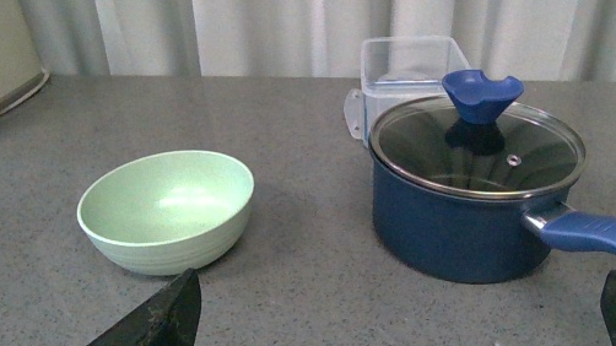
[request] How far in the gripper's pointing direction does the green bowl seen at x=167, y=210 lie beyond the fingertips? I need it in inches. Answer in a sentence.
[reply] Only counting the approach direction, the green bowl seen at x=167, y=210 is forward of the fingertip plane by 11.2 in.
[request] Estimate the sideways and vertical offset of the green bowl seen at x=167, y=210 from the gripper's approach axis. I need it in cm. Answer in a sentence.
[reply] To line the gripper up with the green bowl seen at x=167, y=210 in its own frame, it should move 17.4 cm left and 17.8 cm down.
